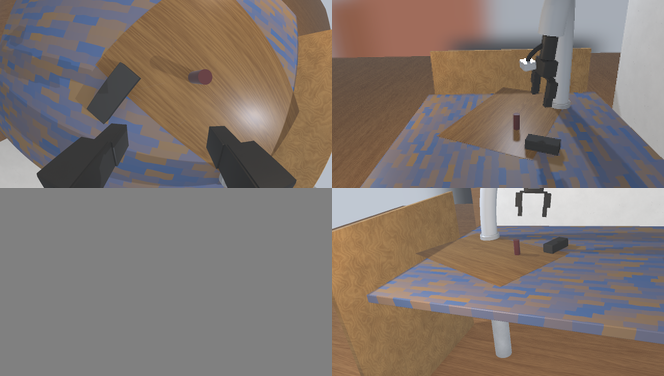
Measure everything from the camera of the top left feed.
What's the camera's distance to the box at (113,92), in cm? 20 cm.
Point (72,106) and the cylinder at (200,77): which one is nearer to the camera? The cylinder at (200,77).
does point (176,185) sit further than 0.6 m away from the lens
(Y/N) N.
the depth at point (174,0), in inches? 9 in.
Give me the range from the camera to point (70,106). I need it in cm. 23 cm.
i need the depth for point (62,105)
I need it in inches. 9 in.
